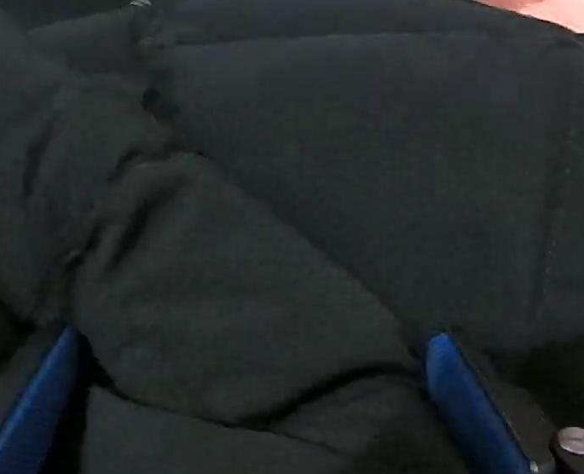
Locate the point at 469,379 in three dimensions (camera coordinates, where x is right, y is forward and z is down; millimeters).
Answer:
(32, 88, 26)

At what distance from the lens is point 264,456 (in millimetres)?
86

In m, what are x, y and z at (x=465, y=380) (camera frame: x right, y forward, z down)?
(0.031, 0.089, 0.026)

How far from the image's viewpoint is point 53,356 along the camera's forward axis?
0.092m

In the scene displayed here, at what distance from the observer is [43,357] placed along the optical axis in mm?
90

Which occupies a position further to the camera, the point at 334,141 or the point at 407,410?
the point at 334,141

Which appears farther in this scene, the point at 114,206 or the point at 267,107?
the point at 267,107

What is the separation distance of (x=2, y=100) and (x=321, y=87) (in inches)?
3.23

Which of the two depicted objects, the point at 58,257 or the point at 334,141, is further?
the point at 334,141

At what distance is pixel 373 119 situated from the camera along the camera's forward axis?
0.131 metres

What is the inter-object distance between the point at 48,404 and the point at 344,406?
0.054m

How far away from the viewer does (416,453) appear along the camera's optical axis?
0.087 m

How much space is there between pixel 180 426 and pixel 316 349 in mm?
29

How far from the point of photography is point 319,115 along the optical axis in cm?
13.2

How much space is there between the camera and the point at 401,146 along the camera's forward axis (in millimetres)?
129

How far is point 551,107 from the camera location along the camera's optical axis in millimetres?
133

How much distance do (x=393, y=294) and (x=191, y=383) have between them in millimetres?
50

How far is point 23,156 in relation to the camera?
107 millimetres

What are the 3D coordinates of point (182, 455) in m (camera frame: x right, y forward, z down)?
(-0.019, 0.086, 0.039)

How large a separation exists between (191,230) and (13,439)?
0.175 ft

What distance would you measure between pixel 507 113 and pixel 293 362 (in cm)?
8.9
